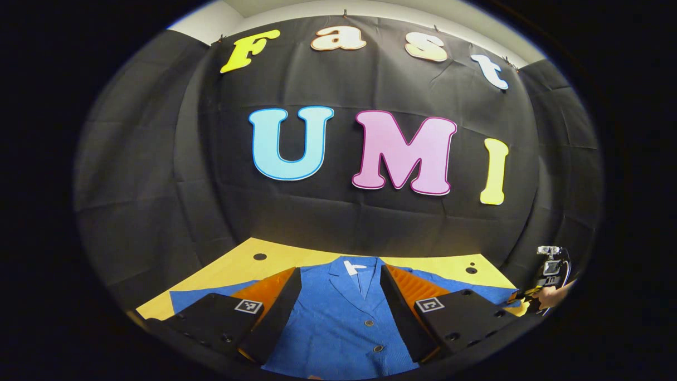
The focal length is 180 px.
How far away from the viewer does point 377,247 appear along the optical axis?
2.208 ft

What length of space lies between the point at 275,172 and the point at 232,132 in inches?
11.76

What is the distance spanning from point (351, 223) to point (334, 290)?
308mm

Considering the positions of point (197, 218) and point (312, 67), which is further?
point (197, 218)

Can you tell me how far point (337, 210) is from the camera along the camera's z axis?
656 mm

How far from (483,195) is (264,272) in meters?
0.865

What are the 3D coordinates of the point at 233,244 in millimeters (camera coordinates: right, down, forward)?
(-591, 340, 829)

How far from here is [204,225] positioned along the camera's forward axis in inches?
27.99

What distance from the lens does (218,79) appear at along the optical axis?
566mm

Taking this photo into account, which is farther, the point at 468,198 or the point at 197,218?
the point at 197,218

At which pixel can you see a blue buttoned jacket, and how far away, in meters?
(344, 321), 0.296 meters

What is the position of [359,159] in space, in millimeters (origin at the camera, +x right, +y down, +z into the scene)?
(71, -119, 589)

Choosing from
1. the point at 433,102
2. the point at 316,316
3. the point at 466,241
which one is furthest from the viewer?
the point at 466,241

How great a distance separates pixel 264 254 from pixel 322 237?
0.807 feet

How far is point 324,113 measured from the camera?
55.7 cm

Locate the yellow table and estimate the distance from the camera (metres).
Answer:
(227, 268), 0.466 metres

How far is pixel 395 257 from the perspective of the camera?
2.164 ft

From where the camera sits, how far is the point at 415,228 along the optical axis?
0.623 metres

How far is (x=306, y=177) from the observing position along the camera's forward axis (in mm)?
636
